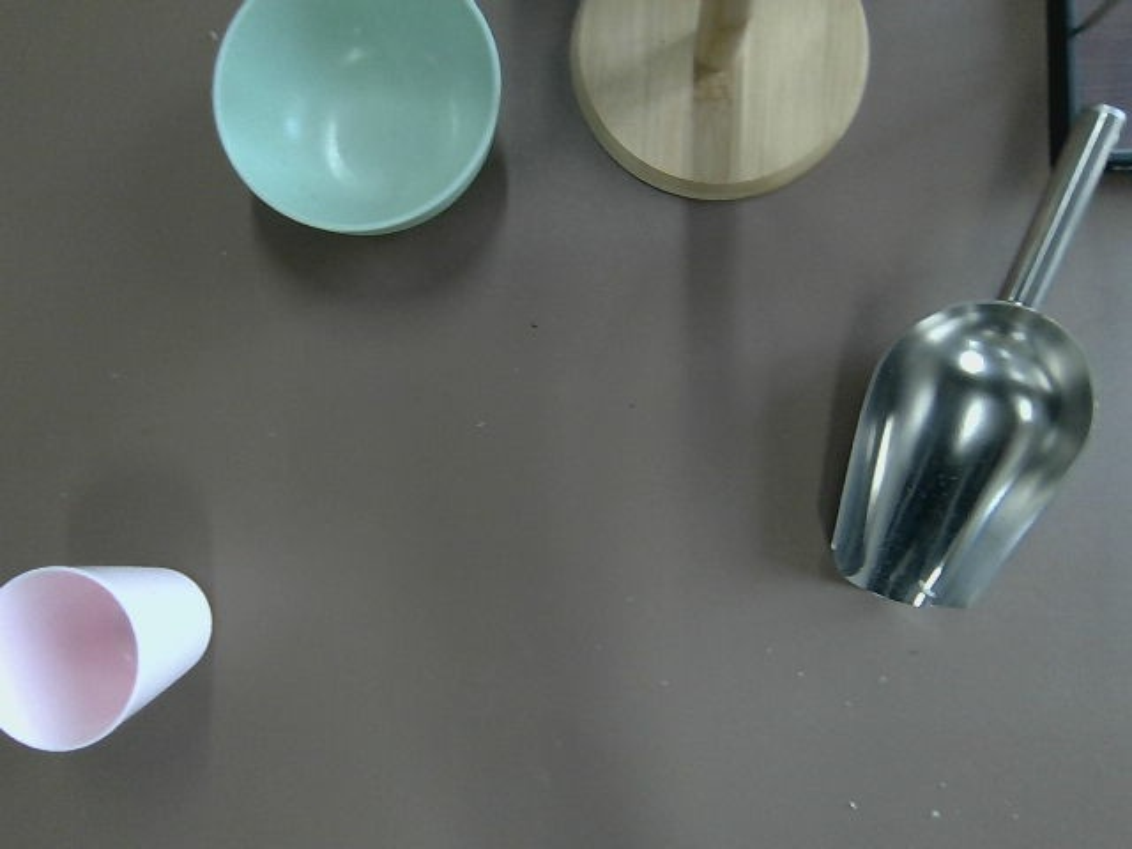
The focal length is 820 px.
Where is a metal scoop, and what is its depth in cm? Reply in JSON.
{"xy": [973, 428], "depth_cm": 36.3}
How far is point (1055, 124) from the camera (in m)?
0.409
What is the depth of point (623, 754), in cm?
40.6
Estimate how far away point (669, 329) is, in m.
0.417
